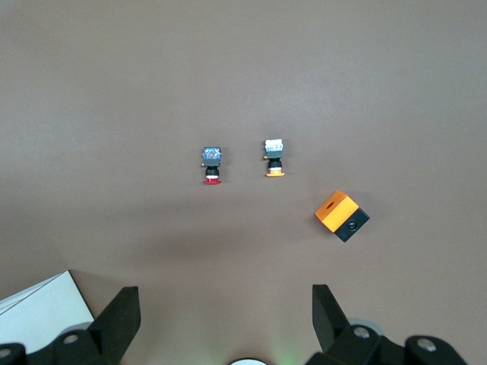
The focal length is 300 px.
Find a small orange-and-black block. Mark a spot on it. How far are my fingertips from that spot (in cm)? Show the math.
Where the fingertips would meet: pixel (225, 290), depth ≈ 16.4 cm
Small orange-and-black block: pixel (340, 213), depth ≈ 57.3 cm
Forward = object depth − fingertip depth = 57.3 − 16.4 = 40.9 cm
Right of the fingertips ≈ 19.6 cm
Down from the fingertips ≈ -0.2 cm
Straight-line distance = √(forward² + right² + down²) = √(40.9² + 19.6² + (-0.2)²) = 45.4 cm
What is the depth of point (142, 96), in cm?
62.9
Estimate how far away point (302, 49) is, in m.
0.604
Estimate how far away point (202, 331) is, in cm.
70.4
